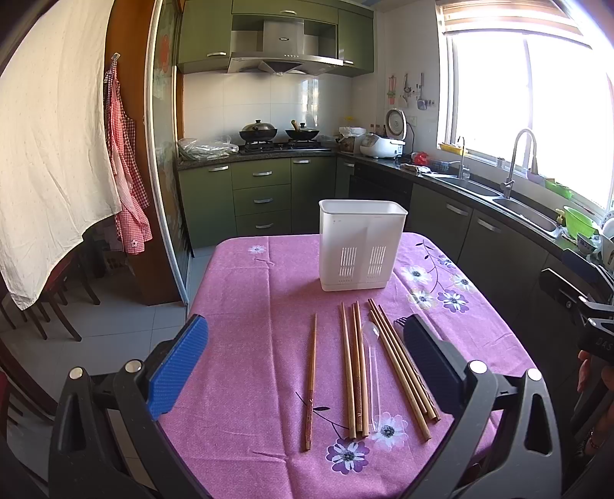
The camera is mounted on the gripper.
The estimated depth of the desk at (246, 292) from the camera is 43.2 cm.
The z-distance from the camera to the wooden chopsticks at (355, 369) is 28.9 cm.
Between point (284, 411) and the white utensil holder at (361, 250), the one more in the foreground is point (284, 411).
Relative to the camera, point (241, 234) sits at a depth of 192.7 cm.
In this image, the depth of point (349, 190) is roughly 172.8 cm.
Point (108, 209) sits 83.2 cm from the camera.
